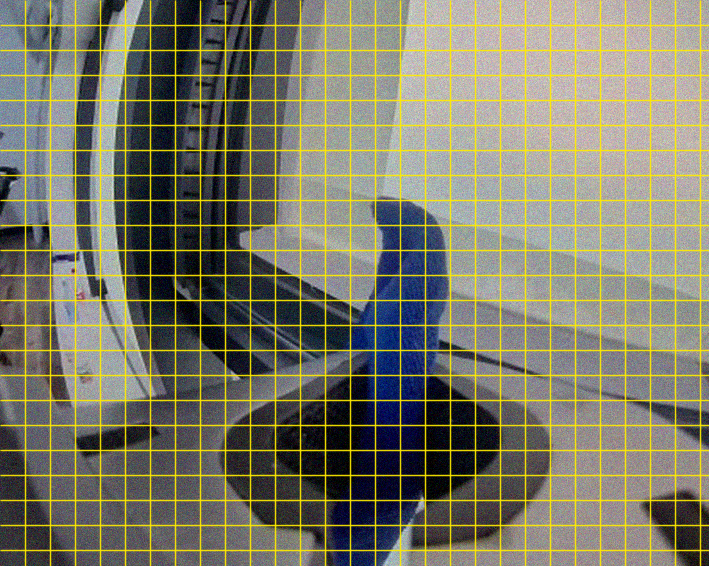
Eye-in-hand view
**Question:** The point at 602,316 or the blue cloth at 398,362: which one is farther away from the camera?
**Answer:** the point at 602,316

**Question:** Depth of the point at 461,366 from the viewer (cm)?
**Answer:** approx. 8.6 cm

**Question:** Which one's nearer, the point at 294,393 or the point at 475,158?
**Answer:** the point at 294,393

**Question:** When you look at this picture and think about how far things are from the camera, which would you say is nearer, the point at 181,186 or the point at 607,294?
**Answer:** the point at 607,294

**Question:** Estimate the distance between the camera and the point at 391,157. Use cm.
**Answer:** approx. 15.0 cm

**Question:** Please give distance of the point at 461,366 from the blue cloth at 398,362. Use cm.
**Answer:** approx. 2.3 cm

